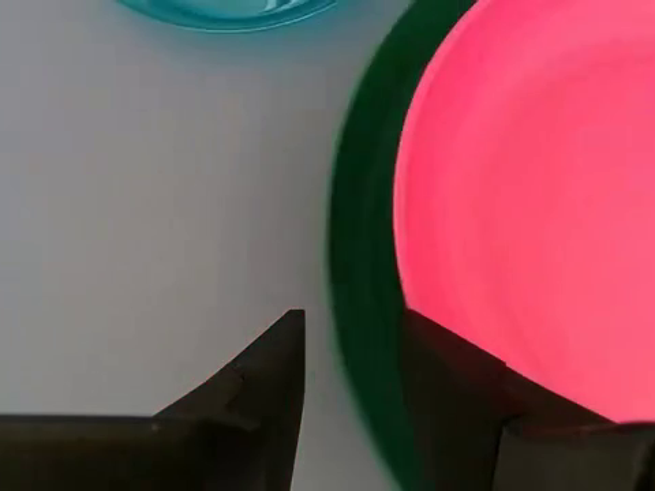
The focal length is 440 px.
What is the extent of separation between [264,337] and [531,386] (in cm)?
4.8

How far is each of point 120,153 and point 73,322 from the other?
0.061 metres

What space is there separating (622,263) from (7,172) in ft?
0.675

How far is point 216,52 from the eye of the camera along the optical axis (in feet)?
0.537

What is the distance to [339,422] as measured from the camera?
0.138 m

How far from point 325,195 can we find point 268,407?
100mm

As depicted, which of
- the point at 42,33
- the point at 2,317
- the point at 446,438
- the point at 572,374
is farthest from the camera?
the point at 42,33

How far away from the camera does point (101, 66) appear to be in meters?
0.163

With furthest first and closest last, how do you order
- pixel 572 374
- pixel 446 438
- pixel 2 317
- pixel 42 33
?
pixel 42 33, pixel 2 317, pixel 572 374, pixel 446 438

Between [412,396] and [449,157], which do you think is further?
[449,157]

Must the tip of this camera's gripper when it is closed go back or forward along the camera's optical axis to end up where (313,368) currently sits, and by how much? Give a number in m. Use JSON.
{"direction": "forward", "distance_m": 0.031}

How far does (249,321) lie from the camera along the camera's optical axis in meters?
0.144

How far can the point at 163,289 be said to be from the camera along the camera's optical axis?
0.479 feet

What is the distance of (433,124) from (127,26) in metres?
0.125

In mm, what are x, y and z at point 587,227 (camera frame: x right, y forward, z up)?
(76, 132, 5)

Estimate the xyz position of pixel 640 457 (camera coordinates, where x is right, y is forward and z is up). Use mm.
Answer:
(27, 38, -18)

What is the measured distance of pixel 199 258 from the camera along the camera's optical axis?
0.148 m

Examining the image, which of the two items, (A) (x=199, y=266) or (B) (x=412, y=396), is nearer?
(B) (x=412, y=396)

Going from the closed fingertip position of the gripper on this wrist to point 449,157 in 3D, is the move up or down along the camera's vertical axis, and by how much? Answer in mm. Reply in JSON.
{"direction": "up", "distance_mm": 45}

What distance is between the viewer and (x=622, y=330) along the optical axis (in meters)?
0.126

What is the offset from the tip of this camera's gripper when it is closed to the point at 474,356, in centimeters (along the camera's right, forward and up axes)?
(2.1, -3.0, 0.0)

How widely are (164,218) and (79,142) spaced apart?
0.044 m

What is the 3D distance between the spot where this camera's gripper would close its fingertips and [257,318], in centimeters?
4.5

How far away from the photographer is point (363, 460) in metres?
0.135

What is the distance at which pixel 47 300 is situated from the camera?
0.145 meters

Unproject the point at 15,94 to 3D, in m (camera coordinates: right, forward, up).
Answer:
(-0.118, 0.161, 0.057)

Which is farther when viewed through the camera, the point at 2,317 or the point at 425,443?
the point at 2,317
